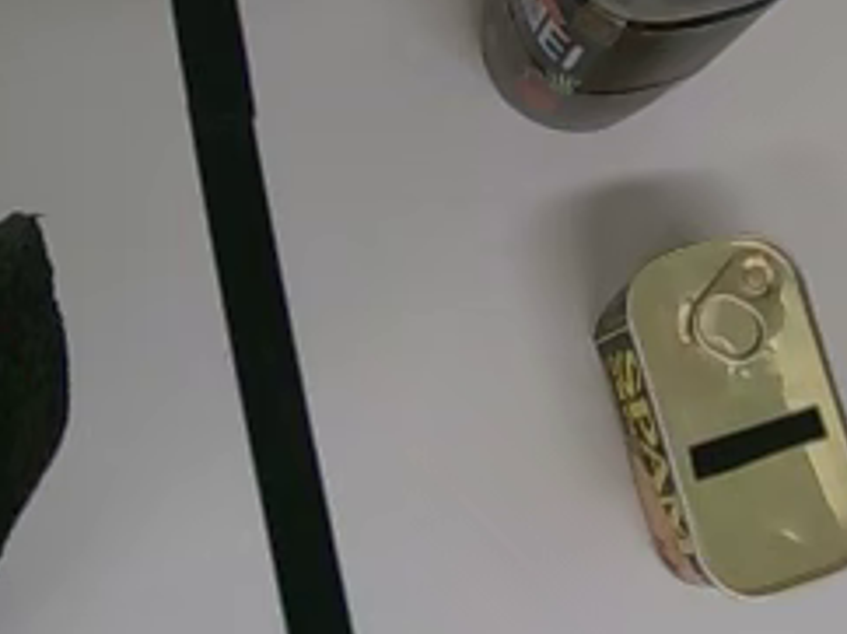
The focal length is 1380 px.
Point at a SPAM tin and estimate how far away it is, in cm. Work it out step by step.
Pixel: (736, 422)
Edges: (673, 249), (787, 591)
Size in pixels = √((787 - 673)² + (591 - 249)²) = 360 px
Real size ≈ 10.1 cm
Distance = focal length × real size / size in pixels = 1380 × 10.1 / 360 = 38.7 cm
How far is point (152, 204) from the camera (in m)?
0.41
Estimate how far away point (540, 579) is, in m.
0.41
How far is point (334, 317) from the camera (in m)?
0.42
